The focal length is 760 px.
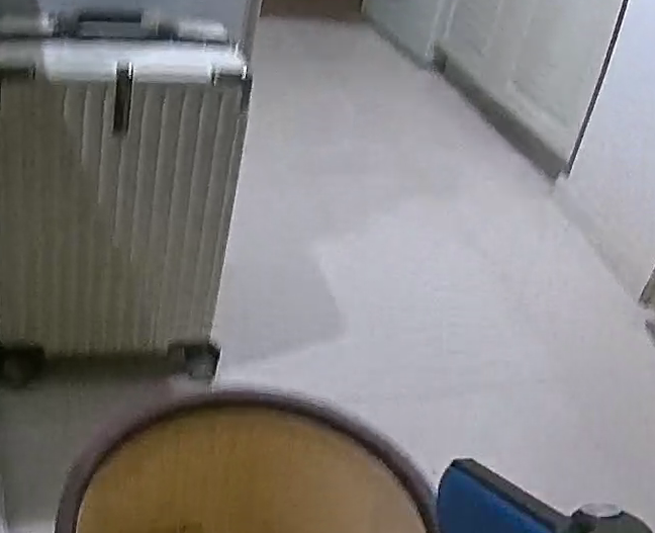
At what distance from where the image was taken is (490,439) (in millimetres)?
1277

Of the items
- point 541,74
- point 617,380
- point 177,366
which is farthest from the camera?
point 541,74

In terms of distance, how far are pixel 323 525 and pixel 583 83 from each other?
1.720m

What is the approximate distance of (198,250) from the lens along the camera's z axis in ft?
3.551

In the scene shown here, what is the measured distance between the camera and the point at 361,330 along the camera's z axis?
1439 millimetres

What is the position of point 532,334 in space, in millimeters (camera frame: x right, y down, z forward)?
(434, 138, 1552)

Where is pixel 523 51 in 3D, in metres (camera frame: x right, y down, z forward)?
(0.616, -0.653, 2.210)

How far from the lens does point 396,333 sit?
1456 millimetres

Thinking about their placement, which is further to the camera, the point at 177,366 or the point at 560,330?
the point at 560,330

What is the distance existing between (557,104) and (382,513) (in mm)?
1798

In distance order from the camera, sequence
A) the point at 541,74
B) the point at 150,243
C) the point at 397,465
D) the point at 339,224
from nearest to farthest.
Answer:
1. the point at 397,465
2. the point at 150,243
3. the point at 339,224
4. the point at 541,74

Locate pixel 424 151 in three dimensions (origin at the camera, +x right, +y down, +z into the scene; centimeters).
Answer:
(28.1, -32.7, 214.5)

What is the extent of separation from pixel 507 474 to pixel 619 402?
1.204 feet

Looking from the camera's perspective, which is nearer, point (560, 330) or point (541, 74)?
point (560, 330)

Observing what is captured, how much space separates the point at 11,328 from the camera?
1062mm

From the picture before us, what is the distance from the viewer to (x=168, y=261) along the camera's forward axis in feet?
3.542

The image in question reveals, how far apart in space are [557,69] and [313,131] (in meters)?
0.732

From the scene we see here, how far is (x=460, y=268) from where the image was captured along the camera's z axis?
1.685 m

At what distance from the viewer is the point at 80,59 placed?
2.941 feet

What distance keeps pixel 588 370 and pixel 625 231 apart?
497 mm

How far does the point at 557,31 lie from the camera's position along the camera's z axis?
6.714 ft

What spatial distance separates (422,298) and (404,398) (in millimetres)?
311
